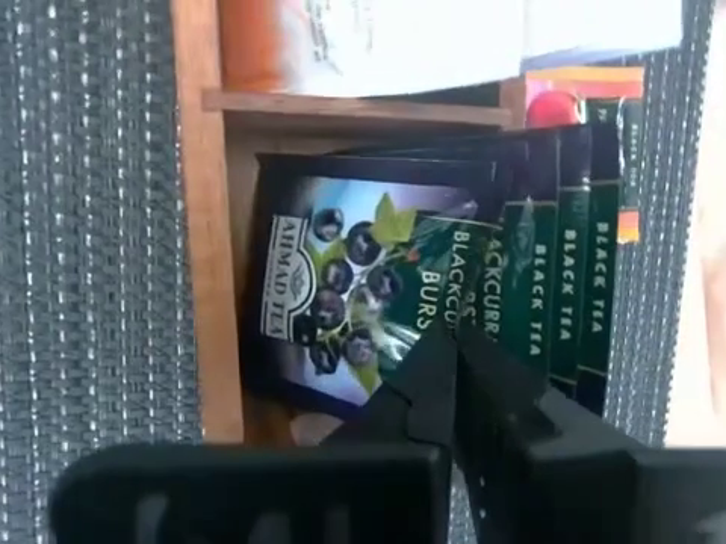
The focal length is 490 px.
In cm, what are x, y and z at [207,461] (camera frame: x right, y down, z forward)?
(-1.1, 1.4, 3.7)

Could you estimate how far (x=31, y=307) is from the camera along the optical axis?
129 millimetres

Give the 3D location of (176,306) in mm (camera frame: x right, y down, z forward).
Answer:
(-50, 9, 137)

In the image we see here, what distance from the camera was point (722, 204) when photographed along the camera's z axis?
0.190m

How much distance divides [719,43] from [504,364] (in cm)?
19.0

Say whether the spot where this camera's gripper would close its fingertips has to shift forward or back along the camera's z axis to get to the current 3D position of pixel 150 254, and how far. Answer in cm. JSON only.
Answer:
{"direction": "forward", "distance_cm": 2.7}

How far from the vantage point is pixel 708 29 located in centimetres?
18.1

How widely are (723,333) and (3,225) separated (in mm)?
253

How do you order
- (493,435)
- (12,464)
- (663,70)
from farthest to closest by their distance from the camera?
(663,70), (12,464), (493,435)

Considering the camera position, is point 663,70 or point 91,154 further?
point 663,70

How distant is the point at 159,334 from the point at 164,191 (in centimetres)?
3.8

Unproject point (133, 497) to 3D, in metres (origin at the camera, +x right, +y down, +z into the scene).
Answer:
(-0.017, 0.017, 0.039)

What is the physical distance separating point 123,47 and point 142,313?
0.068 meters

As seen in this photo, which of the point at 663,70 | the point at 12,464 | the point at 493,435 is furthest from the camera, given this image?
the point at 663,70

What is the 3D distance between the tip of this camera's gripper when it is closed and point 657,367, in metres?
0.126

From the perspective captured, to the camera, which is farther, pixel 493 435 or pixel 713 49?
pixel 713 49

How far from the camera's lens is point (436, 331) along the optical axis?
0.314 feet

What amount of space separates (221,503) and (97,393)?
113 millimetres

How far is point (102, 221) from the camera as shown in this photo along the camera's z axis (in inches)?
5.18

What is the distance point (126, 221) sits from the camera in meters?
0.133

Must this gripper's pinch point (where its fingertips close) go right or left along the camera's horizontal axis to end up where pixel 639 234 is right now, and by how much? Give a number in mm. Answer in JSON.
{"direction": "right", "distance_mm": 85}

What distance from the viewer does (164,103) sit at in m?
0.134

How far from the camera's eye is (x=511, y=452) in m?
0.061

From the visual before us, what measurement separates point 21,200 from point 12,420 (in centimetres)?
5.5

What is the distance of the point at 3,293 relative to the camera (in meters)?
0.127

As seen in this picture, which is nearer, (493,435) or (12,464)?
(493,435)

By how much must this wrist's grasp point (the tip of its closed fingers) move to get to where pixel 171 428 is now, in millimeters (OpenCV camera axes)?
(-72, 24, 31)
